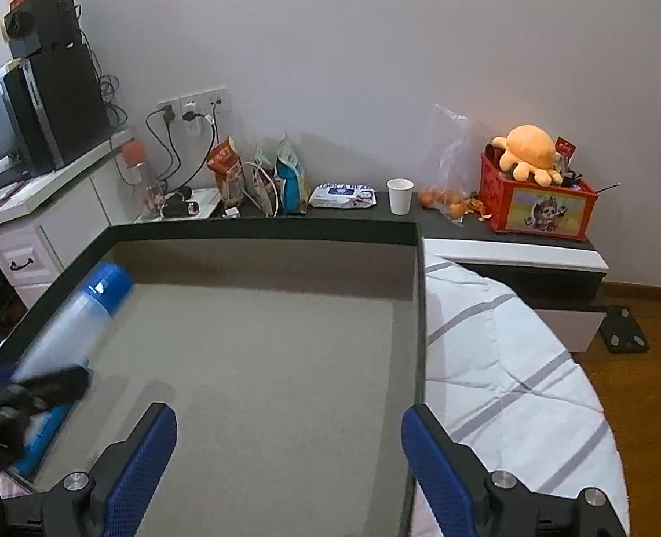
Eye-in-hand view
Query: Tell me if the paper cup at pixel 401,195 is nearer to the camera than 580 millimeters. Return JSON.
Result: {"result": false}
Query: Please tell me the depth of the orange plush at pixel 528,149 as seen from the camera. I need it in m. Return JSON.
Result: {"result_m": 0.810}
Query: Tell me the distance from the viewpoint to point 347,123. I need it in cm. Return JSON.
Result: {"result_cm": 101.8}
